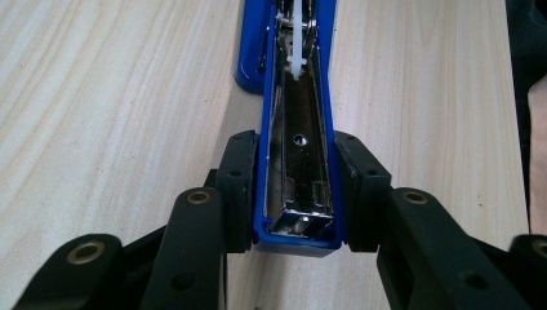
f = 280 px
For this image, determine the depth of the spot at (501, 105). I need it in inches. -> 7.1 inches.
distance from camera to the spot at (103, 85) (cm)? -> 13.9 centimetres.
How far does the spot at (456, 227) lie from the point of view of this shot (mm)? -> 60 millimetres.
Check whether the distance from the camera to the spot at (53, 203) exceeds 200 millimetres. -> No.
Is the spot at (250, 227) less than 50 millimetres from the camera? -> No.
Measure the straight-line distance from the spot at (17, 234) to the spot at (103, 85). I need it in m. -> 0.074 metres.
